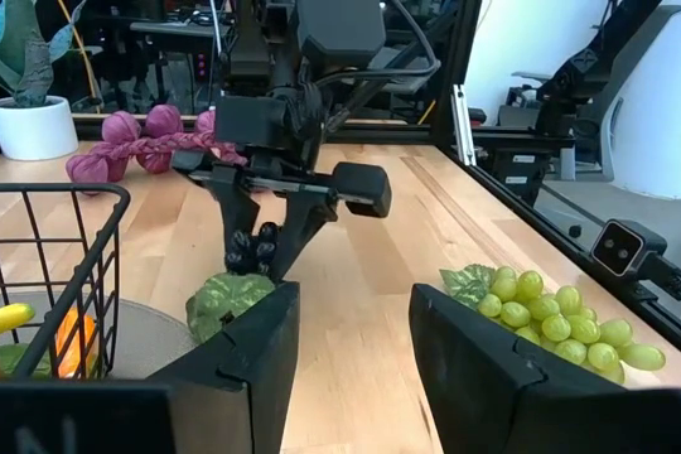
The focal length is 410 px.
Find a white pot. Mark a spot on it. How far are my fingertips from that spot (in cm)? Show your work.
Where the fingertips would meet: pixel (358, 302), depth ≈ 11.0 cm
White pot: pixel (34, 131), depth ≈ 63.7 cm
Forward = object depth − fingertip depth = 63.7 − 11.0 = 52.7 cm
Right of the fingertips ≈ -46.2 cm
Down from the fingertips ≈ -17.7 cm
Distance = √(forward² + right² + down²) = √(52.7² + (-46.2)² + (-17.7)²) = 72.3 cm
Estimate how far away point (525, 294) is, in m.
0.314
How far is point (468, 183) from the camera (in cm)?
67.5
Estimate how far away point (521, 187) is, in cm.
95.6
